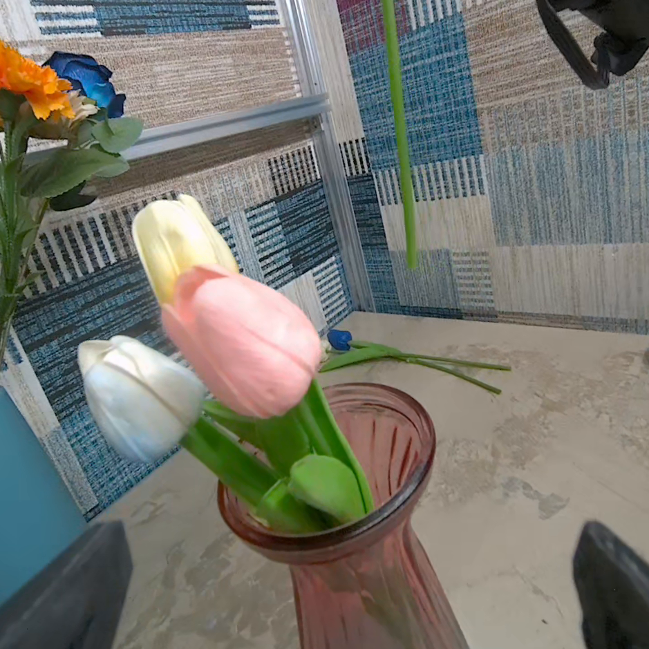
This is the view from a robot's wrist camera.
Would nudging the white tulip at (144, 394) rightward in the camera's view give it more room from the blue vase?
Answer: yes
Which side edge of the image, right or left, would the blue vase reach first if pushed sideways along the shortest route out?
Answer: left
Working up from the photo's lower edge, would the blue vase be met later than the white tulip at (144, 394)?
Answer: no
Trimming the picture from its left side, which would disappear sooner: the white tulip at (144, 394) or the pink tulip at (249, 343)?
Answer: the white tulip
